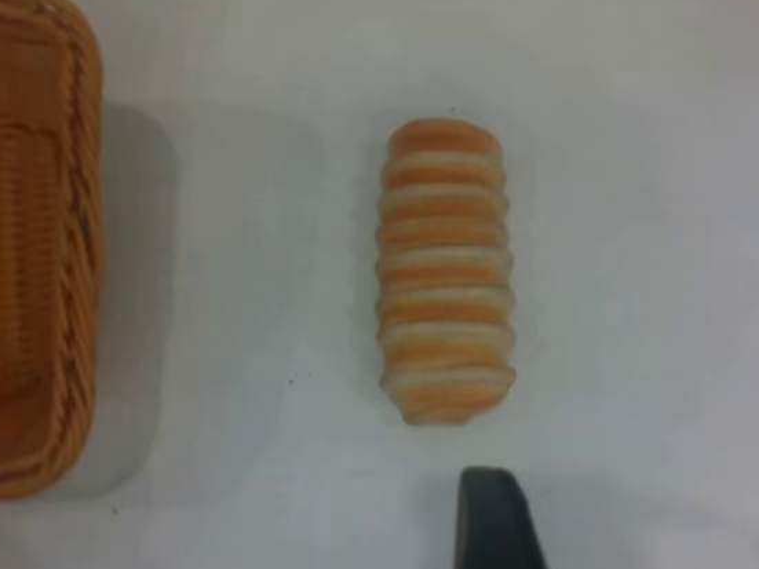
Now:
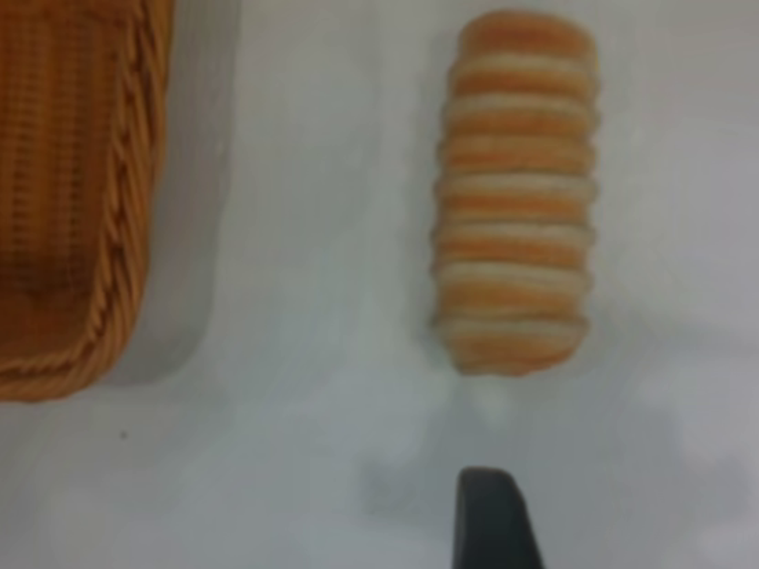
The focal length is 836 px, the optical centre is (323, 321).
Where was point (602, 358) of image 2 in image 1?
[532, 405]
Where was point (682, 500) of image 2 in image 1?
[615, 527]
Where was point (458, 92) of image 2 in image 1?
[389, 187]
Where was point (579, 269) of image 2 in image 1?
[502, 324]
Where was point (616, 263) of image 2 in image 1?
[536, 323]
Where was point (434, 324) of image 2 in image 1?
[382, 382]
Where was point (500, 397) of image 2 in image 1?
[447, 445]
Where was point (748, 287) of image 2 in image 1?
[649, 336]
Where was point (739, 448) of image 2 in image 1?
[658, 477]
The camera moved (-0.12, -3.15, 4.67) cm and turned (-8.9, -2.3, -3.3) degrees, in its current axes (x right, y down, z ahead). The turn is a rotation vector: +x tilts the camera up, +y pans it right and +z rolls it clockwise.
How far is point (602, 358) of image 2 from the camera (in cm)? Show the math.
Match in image 1: (532, 405)
Lens distortion: small
Corrected for the turn = (532, 405) rotated by (8.9, 2.3, 3.3) degrees = (566, 288)
Shift in y = 288 - 358 = -70 px
Pixels from centre = 288 - 321 = -33 px
Depth = (focal length * move down - pixels from centre * move ahead) / shift = (836 * (-3.15) - (-33) * 4.67) / (-70) = (-2633.4 - (-154.11)) / (-70) = -2479.29 / (-70) = 35.4 cm
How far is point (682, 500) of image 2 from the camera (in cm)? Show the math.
Match in image 1: (615, 527)
Lens distortion: small
Corrected for the turn = (615, 527) rotated by (8.9, 2.3, 3.3) degrees = (636, 412)
Shift in y = 412 - 500 = -88 px
Pixels from centre = 412 - 321 = 91 px
Depth = (focal length * move down - pixels from centre * move ahead) / shift = (836 * (-3.15) - 91 * 4.67) / (-88) = (-2633.4 - 424.97) / (-88) = -3058.37 / (-88) = 34.8 cm
